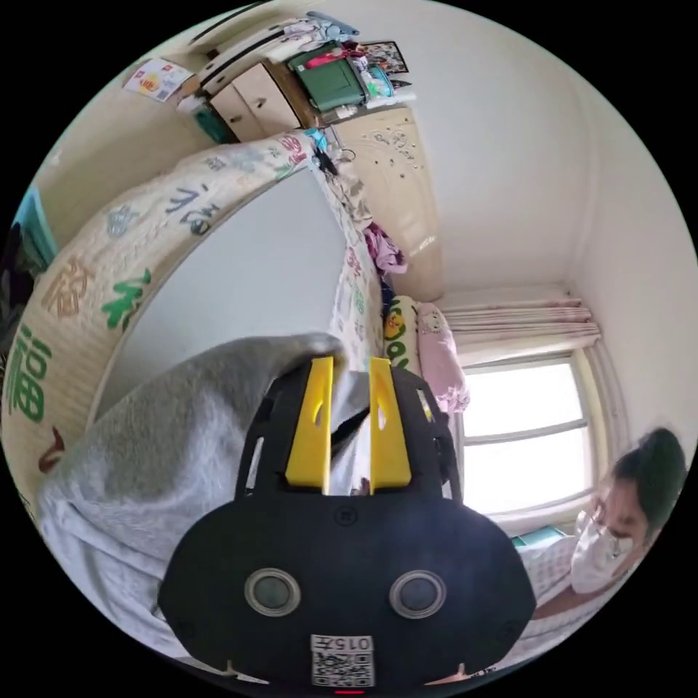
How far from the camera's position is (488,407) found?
178.7 centimetres

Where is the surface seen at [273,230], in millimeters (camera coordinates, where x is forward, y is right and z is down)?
(462, -212, -339)

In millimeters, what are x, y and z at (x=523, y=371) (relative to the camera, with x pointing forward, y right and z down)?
(1784, 1905, 159)

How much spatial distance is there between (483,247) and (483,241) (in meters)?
0.08

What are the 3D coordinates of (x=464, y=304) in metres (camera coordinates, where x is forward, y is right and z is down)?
(2.058, 1.275, -0.592)

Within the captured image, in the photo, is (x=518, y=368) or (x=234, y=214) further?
(x=518, y=368)

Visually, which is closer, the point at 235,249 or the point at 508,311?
the point at 235,249

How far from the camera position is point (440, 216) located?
151.0cm

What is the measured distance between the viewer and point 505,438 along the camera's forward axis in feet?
5.11

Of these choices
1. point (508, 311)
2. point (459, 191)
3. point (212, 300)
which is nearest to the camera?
point (212, 300)

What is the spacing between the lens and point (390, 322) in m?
1.58

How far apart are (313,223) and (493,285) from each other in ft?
7.69

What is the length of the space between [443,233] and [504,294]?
1.09 meters

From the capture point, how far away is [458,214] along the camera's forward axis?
4.758ft

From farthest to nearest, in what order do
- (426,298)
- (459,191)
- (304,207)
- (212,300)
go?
(426,298)
(459,191)
(304,207)
(212,300)

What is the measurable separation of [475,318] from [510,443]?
4.355 ft

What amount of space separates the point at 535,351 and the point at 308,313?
221.9 cm

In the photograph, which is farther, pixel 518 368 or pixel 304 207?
pixel 518 368

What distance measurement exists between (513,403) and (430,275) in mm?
1644

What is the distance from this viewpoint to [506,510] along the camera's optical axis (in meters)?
1.19

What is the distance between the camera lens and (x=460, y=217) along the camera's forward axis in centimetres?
147.0

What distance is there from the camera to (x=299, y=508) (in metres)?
0.05

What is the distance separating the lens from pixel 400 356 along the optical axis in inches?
54.68
